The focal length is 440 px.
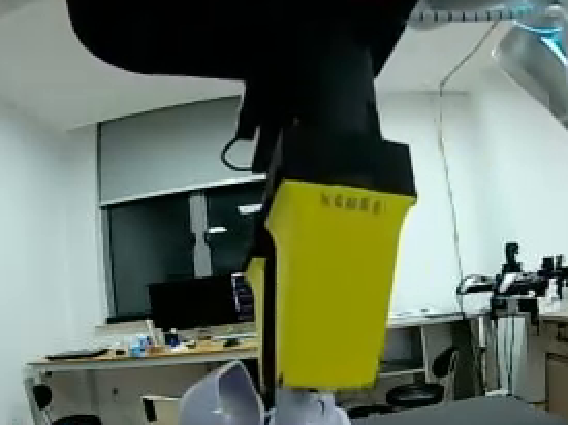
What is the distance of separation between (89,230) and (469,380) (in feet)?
9.643

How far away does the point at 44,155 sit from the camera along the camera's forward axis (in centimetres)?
293.9

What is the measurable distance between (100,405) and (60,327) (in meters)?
0.650

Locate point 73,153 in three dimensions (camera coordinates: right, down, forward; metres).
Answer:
(-1.716, -0.544, 3.271)

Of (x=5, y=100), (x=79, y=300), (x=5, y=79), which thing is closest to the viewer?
(x=5, y=79)

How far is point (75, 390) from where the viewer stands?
273.9 cm

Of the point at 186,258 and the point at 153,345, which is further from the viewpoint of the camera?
the point at 186,258

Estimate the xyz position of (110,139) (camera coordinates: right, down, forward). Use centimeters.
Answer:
(-139.2, -63.5, 331.0)

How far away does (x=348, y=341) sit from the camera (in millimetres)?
80

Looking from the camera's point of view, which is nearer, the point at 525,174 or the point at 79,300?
the point at 525,174

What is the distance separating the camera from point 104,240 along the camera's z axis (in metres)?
3.166

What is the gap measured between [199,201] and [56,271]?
3.938 ft

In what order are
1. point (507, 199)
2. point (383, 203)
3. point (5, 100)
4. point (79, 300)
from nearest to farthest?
point (383, 203) → point (5, 100) → point (507, 199) → point (79, 300)

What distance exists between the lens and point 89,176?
3227 mm

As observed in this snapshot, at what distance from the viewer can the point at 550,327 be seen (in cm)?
170.1

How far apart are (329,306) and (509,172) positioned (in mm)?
3197

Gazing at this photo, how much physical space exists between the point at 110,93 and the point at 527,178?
3.007 meters

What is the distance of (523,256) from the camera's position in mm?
2691

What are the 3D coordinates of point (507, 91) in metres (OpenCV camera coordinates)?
(1.681, -1.004, 2.970)

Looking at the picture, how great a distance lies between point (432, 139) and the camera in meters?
3.176

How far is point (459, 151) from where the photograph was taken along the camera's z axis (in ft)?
10.341

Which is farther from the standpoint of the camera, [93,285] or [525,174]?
[93,285]

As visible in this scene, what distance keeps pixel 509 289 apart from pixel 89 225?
2.893 meters
